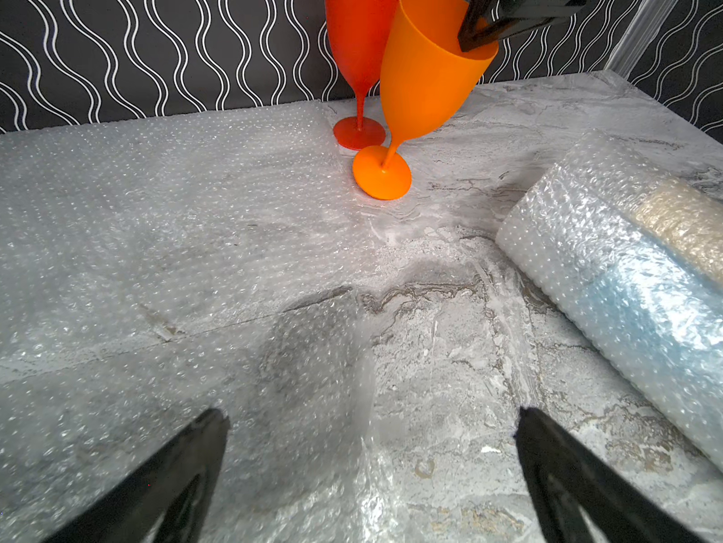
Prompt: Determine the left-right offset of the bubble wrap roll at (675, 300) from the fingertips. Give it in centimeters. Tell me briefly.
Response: That's 21.0 cm right.

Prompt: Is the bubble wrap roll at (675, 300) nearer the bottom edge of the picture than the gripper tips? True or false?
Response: False.

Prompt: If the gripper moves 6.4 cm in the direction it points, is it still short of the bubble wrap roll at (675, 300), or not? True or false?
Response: true

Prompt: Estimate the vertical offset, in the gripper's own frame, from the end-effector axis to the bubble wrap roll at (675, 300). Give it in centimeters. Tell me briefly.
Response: It's 3.2 cm down in the gripper's frame.

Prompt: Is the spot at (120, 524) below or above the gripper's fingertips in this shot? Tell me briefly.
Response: In the shot, the spot at (120, 524) is below the gripper's fingertips.

